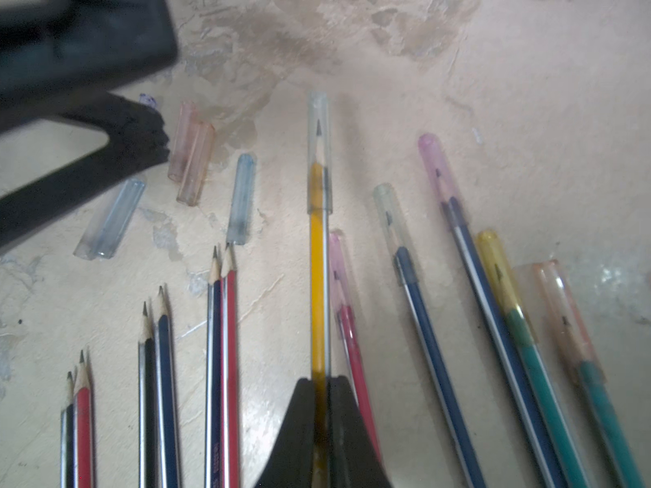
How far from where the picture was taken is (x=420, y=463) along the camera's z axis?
118 millimetres

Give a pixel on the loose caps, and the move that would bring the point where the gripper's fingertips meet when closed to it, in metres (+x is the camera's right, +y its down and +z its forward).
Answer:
[190,156], offset (-0.083, -0.100, 0.072)

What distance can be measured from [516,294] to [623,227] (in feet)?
0.191

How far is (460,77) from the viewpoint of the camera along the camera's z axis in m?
0.151

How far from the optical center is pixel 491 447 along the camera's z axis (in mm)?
116

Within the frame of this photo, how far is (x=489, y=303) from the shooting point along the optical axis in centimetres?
12.0

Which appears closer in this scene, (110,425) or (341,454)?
(341,454)

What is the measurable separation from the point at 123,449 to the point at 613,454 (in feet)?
0.712

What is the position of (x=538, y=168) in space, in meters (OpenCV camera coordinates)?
(0.104, -0.035, 0.135)

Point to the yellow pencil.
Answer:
(318,274)

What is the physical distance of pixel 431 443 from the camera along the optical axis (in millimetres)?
119

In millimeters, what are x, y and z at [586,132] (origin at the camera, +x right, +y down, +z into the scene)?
(128, -51, 135)

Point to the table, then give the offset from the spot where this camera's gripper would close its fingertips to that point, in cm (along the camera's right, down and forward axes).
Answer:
(527, 63), offset (10.8, -14.0, 5.1)

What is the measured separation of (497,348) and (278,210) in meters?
0.120

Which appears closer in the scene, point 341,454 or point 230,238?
point 341,454

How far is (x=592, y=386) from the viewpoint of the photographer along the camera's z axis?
109 millimetres

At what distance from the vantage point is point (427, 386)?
124 mm

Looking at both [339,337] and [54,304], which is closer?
[339,337]

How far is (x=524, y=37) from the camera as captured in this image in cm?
15.0

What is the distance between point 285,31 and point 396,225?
0.139m
